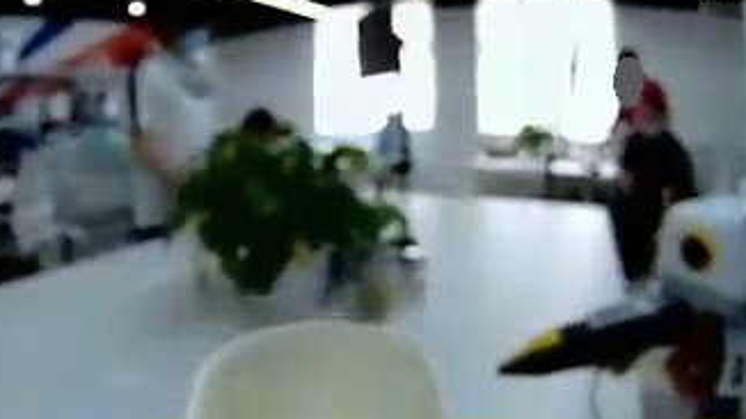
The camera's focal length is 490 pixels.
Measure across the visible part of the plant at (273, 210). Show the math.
True size ≈ 29.7 cm
Endpoints: (208, 249), (366, 155)
Apparent size = √((366 − 208)² + (249 − 155)²) = 184 px
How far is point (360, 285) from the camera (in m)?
0.795
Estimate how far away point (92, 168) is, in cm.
259.3
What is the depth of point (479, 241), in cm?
122.0
